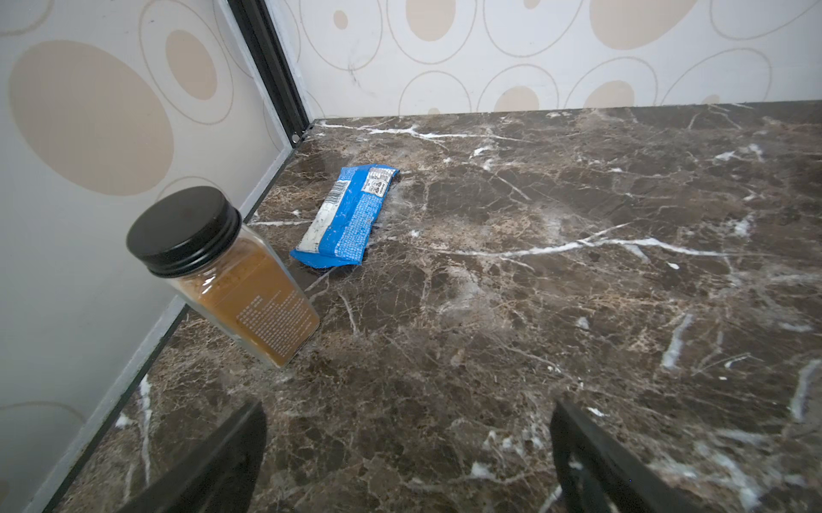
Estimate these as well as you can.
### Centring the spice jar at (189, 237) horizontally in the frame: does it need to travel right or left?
right

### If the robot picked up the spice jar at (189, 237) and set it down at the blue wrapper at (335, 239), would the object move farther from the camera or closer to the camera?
farther

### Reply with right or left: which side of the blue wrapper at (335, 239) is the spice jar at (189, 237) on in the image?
left

